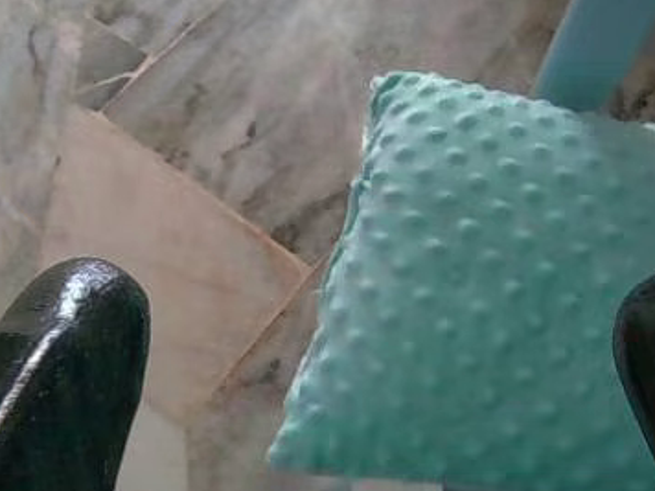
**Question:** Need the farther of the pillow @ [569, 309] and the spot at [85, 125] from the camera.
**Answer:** It's the spot at [85, 125].

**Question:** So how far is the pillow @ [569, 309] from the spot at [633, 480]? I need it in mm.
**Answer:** Estimated: 88 millimetres.

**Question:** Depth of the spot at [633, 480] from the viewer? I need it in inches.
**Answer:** 14.1 inches.

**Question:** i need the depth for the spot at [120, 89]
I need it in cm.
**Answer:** Depth: 87.1 centimetres.

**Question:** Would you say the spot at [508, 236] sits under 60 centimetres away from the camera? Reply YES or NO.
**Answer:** YES

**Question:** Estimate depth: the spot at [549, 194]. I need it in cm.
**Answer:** The spot at [549, 194] sits about 39.4 centimetres away.

